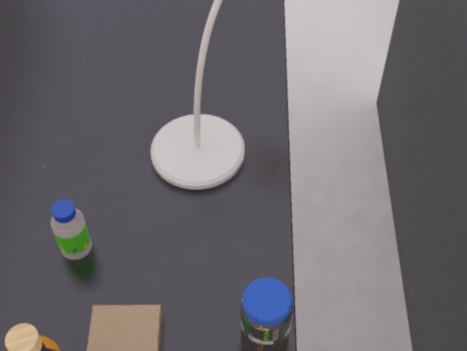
Input: Let me check the distance from the bottle at (70,229) to the jar at (265,316).
Output: 0.296 metres
Input: Looking at this photo, what's the depth of the jar at (265,316)?
Output: 0.765 metres
Input: Range to pixel (213,174)?
Output: 1.015 metres
Input: what depth is pixel (245,338) at
Output: 0.823 metres
